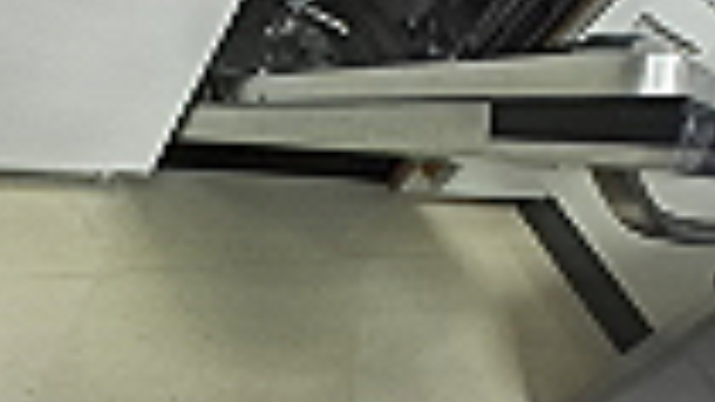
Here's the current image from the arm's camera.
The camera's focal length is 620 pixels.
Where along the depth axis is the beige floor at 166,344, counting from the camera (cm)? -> Approximately 85.4 centimetres
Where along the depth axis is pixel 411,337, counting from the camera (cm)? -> Approximately 113.8 centimetres
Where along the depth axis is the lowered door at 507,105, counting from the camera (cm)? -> Approximately 49.8 centimetres
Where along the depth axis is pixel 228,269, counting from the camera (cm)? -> Approximately 100.6 centimetres
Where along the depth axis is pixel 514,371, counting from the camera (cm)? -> Approximately 123.7 centimetres
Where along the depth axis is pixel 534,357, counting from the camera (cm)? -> Approximately 131.1 centimetres
